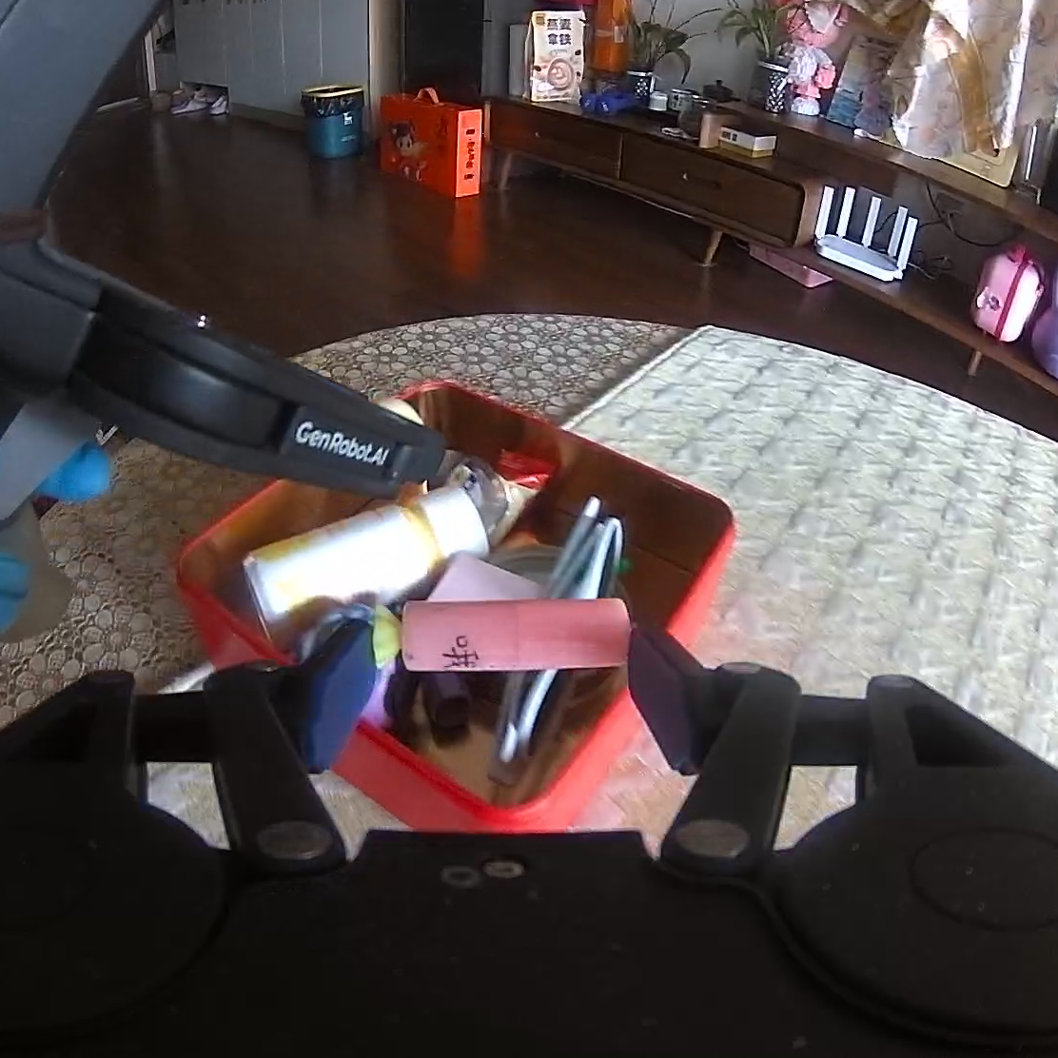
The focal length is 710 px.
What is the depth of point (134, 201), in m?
2.39
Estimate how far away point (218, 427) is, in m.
0.11
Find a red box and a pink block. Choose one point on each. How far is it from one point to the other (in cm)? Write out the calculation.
Red box: pixel (681, 532), depth ~ 33.0 cm
Pink block: pixel (538, 635), depth ~ 14.4 cm
Offset across the image ~ 7.7 cm
Depth offset = 33.0 - 14.4 = 18.6 cm
Total distance = sqrt(offset across the image**2 + depth offset**2) = sqrt(7.7**2 + 18.6**2) = 20.1 cm
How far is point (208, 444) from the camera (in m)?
0.11
